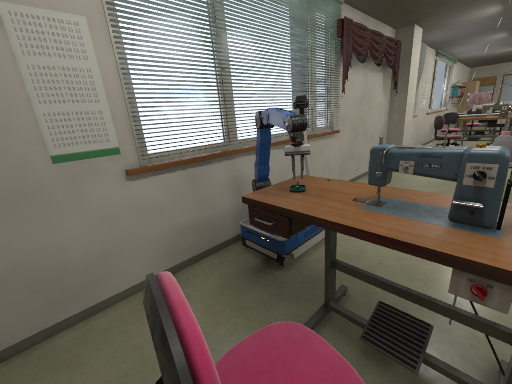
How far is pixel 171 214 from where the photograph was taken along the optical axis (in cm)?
179.5

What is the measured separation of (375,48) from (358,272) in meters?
3.426

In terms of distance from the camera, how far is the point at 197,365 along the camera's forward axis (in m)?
0.295

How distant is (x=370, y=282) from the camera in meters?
1.172

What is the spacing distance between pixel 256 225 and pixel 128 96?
1.139m

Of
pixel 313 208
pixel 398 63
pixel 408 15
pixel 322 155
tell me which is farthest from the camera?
pixel 398 63

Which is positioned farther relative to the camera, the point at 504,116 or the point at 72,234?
the point at 504,116

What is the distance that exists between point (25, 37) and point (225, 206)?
5.187 feet

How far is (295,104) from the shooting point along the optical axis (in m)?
1.615

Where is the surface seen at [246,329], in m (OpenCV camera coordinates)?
(-0.054, 0.788, 1.336)

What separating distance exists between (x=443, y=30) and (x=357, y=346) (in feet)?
18.867

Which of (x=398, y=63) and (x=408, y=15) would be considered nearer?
(x=408, y=15)

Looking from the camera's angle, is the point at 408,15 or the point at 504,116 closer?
the point at 408,15

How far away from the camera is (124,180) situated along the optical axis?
1.533 m

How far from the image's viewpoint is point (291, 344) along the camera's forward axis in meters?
0.722

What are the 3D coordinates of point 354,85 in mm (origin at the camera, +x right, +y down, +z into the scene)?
(1433, -1549, 3391)

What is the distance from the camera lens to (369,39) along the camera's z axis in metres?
3.191

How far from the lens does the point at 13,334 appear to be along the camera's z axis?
1.282 m

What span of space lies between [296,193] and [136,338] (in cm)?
123.3

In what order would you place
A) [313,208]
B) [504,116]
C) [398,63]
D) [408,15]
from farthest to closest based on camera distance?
[504,116] > [398,63] > [408,15] > [313,208]

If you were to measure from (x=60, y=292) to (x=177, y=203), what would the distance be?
0.866 meters

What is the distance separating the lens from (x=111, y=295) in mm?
1595

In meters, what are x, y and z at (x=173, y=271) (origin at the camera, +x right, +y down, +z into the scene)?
(-0.666, 0.642, 1.883)
